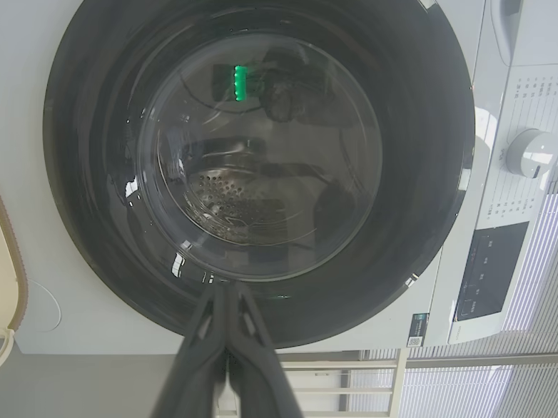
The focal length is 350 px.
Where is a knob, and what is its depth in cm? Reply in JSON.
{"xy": [532, 150], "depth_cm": 36.6}
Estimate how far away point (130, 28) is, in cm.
32.6
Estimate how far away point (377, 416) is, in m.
1.35
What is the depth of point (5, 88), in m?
0.38
